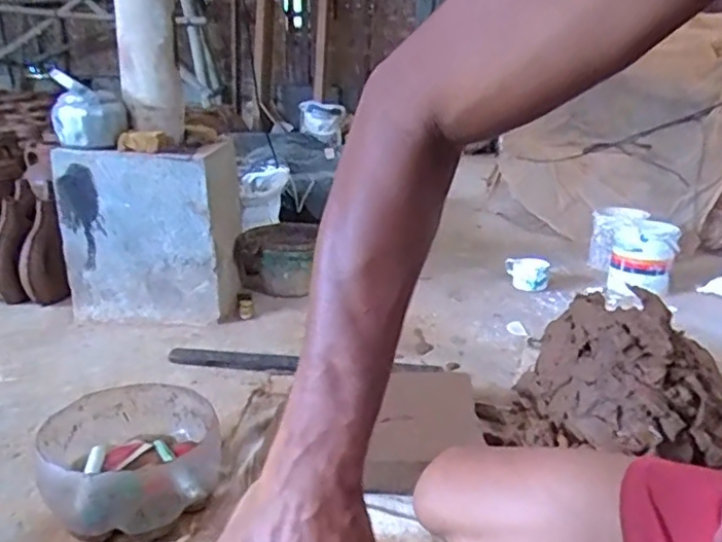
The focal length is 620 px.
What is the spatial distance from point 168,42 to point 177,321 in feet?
2.099

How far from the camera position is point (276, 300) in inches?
65.75

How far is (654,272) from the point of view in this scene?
1688 millimetres

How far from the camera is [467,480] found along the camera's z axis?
63.6 cm

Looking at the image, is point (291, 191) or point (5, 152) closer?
point (291, 191)

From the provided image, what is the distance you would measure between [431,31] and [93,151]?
4.036ft

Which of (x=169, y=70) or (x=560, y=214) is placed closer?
(x=169, y=70)

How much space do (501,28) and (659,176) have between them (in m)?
2.075

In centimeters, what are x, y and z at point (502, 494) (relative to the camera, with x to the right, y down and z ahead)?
(13.7, 21.6, 59.5)

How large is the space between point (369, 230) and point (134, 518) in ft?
2.041

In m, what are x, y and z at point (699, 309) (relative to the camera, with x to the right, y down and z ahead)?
(0.892, 0.101, 1.622)

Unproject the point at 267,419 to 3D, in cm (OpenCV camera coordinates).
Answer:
(-16.5, 26.3, 110.0)

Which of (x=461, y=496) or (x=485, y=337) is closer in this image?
(x=461, y=496)

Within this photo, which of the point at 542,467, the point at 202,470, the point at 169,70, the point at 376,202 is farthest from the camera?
the point at 169,70

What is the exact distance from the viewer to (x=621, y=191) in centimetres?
220.9

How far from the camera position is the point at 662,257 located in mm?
1682

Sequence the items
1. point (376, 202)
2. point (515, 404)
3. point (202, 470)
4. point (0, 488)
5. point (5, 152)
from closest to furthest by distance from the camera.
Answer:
point (376, 202), point (202, 470), point (0, 488), point (515, 404), point (5, 152)

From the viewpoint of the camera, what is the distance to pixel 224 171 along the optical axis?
1625mm

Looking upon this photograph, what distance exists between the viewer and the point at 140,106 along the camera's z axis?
1431 mm

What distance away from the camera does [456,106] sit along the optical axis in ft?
1.143

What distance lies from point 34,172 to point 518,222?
1.671 meters

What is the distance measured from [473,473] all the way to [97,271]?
113.9cm

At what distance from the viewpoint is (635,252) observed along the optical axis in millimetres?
1708
